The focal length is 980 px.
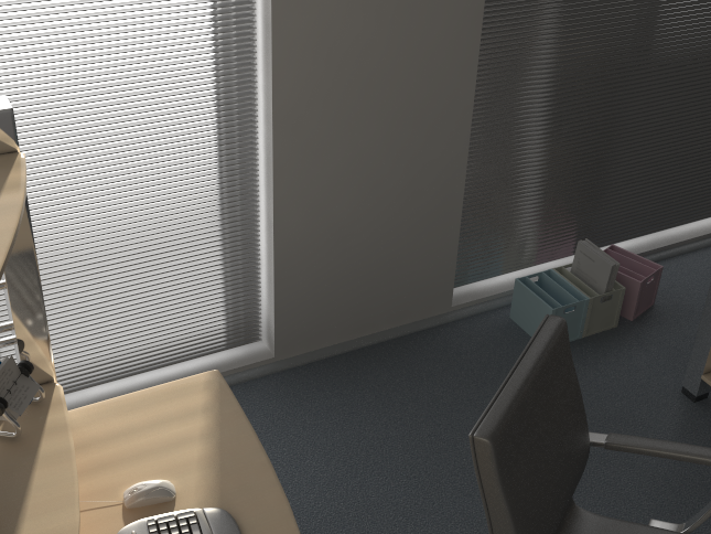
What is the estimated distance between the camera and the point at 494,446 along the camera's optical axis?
1921mm

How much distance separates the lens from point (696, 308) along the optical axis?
13.8ft

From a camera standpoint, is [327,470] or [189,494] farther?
[327,470]

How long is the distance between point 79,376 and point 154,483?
1375 mm

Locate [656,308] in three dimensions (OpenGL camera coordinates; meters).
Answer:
(1.28, -0.18, -4.19)

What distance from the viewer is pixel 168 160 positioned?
3.16 m

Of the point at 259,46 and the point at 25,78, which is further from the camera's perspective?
the point at 259,46

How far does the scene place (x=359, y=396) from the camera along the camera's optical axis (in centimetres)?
362

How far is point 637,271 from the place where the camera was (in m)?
4.15

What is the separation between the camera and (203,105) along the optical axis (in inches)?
123

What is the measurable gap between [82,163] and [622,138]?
228 cm

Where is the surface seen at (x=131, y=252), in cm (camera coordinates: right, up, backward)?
(-75, 5, -327)

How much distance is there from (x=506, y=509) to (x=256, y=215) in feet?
5.69

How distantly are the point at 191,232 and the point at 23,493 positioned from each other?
1.52 metres

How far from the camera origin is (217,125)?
3195 mm

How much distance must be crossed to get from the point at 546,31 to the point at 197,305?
1.64 m

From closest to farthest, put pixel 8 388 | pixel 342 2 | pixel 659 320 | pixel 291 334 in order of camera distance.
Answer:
pixel 8 388 → pixel 342 2 → pixel 291 334 → pixel 659 320

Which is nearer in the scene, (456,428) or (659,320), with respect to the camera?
(456,428)

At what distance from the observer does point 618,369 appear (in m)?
3.82

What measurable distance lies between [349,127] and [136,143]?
74 centimetres

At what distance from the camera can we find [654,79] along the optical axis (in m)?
4.06

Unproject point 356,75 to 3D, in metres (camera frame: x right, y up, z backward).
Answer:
(0.00, 0.64, -3.27)

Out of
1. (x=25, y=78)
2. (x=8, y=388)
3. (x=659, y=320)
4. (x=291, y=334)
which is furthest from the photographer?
(x=659, y=320)
